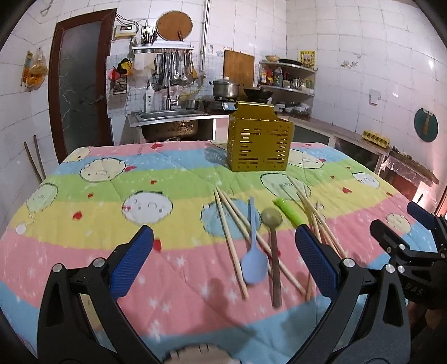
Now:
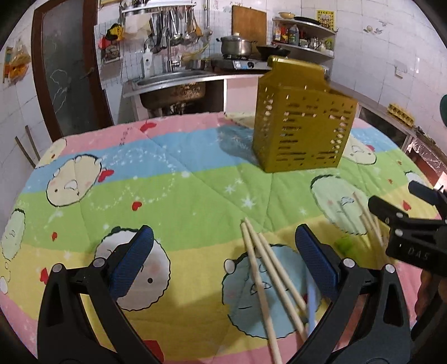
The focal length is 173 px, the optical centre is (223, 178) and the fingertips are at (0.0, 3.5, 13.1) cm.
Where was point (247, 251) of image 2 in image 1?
[216, 200]
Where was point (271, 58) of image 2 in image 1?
[237, 103]
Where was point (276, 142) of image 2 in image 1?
[237, 151]
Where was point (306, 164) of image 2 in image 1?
[260, 166]
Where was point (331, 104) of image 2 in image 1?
[272, 126]
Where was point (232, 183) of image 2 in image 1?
[211, 174]
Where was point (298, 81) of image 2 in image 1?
[253, 115]
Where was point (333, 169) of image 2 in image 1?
[282, 171]
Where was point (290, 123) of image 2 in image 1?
[244, 139]
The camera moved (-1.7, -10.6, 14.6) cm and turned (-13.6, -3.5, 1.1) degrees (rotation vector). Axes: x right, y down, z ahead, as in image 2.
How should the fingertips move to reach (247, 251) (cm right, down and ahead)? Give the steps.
Same point in image 1: (216, 200)
Lens distortion: small
Corrected for the turn = (216, 200) rotated by (13.6, 3.5, -1.1) degrees = (227, 159)
Shift in y = 159 - 251 = -92 px
Pixels from centre = 159 - 178 = -19 px
Depth = (focal length * move down - pixels from centre * move ahead) / shift = (173 * (-10.6) - (-19) * 14.6) / (-92) = (-1833.8 - (-277.4)) / (-92) = -1556.4 / (-92) = 16.9 cm
Right of the camera ≈ 2.5 cm
Down from the camera ≈ 7.6 cm
Offset = (right, down, depth) - fingertips = (2.5, 7.6, 16.9) - (0.0, 3.5, 13.1) = (2.5, 4.1, 3.8) cm
Between the fingers? no
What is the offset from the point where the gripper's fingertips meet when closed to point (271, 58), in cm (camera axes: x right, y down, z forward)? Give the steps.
Same point in image 1: (237, 103)
Lens distortion: too large to triangulate
Estimated depth ≈ 20.7 cm
Right of the camera ≈ 7.3 cm
Down from the camera ≈ -18.0 cm
Offset = (right, down, depth) - fingertips = (7.3, -18.0, 20.7) - (0.0, 3.5, 13.1) = (7.3, -21.5, 7.6) cm
Between the fingers? no
